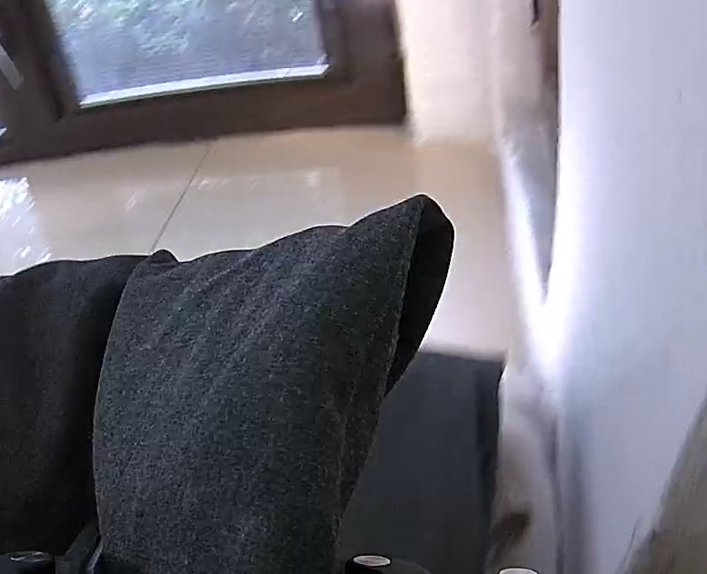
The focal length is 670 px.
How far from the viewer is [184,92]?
3.931 feet

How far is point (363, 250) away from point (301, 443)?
1.42 inches

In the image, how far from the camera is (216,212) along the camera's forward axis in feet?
3.255

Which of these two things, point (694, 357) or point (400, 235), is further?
point (694, 357)

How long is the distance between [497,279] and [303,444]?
70.1 centimetres

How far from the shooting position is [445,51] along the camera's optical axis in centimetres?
98.3

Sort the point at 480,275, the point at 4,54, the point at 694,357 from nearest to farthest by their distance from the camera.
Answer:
the point at 694,357, the point at 480,275, the point at 4,54

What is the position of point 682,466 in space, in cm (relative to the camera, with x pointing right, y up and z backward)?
(13.5, -6.6, -23.7)

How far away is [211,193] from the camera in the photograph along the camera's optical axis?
1.043m

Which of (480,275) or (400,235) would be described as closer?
(400,235)

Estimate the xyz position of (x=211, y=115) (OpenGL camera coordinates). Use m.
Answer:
(-0.257, 0.326, -1.216)

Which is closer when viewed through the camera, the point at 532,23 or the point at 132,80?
the point at 532,23

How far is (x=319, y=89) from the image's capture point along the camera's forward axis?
116.8 centimetres

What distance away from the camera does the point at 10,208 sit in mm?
1137

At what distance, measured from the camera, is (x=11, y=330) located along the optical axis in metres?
0.152

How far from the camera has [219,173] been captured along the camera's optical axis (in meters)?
1.100

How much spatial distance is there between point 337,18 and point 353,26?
0.031 meters

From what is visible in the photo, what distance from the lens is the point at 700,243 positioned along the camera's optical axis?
219 millimetres

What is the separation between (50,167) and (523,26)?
3.113 feet

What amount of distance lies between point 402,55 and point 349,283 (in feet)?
3.431

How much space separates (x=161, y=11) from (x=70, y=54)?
220 millimetres

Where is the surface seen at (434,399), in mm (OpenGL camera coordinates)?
(53, -70, -424)

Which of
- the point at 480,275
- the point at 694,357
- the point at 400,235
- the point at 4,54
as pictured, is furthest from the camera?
the point at 4,54
